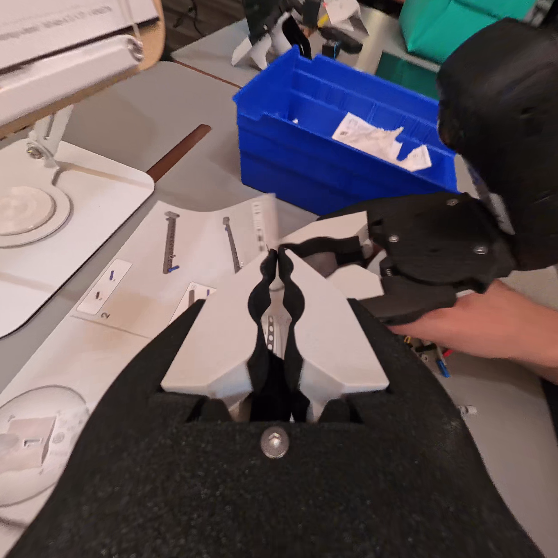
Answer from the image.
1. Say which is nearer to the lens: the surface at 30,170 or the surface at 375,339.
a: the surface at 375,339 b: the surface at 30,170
a: the surface at 375,339
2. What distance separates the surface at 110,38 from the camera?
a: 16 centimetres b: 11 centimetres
a: 16 centimetres
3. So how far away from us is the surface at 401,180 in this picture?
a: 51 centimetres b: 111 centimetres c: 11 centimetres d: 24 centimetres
d: 24 centimetres
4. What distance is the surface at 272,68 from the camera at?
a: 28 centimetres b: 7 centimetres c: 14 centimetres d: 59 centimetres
a: 28 centimetres
